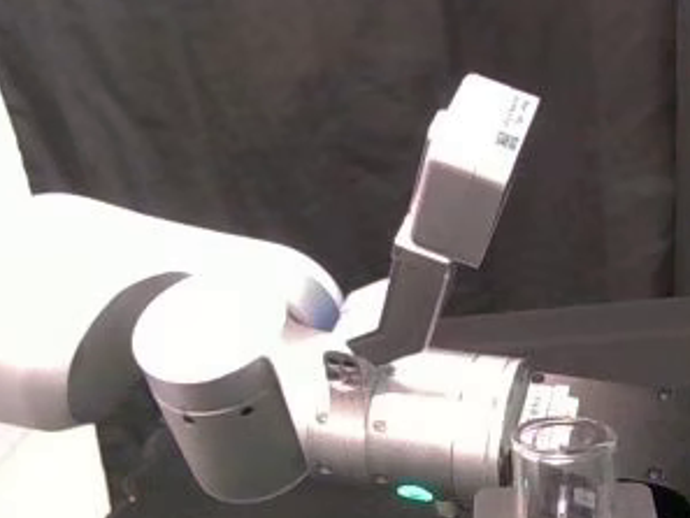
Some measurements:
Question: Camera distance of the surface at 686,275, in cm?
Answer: Approximately 99.0 cm.

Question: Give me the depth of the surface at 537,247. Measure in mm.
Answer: It's 1216 mm away.

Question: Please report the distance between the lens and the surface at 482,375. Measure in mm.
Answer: The surface at 482,375 sits about 342 mm away.

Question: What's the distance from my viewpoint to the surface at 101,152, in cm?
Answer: 134.2 cm from the camera.

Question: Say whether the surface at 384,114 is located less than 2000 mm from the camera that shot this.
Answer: Yes

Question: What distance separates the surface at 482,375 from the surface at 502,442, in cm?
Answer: Somewhere around 2.7 cm.

